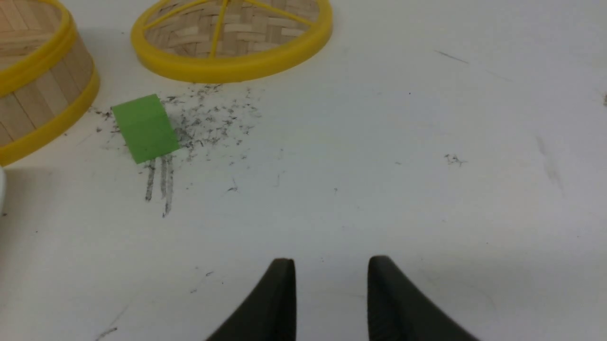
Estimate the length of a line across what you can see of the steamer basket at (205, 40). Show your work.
Real size ≈ 20.3 cm
Edge pixels: (132, 41), (326, 41)
Size in pixels = 326 − 132 = 194 px
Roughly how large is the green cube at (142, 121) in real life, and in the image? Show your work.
Real size ≈ 4.6 cm
Edge pixels: (134, 100), (157, 156)
Size in pixels = √((157 − 134)² + (156 − 100)²) = 61 px
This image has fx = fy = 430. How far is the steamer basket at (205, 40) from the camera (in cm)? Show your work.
Distance from the camera = focal length × real size ÷ size in pixels = 430 × 20.3 ÷ 194 = 45.0 cm
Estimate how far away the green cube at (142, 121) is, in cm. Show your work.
Distance from the camera = focal length × real size ÷ size in pixels = 430 × 4.6 ÷ 61 = 32.4 cm
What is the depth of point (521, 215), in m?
0.27
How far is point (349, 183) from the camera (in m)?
0.30
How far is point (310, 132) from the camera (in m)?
0.34
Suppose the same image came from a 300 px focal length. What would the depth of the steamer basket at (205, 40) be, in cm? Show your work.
Distance from the camera = focal length × real size ÷ size in pixels = 300 × 20.3 ÷ 194 = 31.4 cm
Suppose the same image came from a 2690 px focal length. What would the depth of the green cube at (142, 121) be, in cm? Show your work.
Distance from the camera = focal length × real size ÷ size in pixels = 2690 × 4.6 ÷ 61 = 202.9 cm
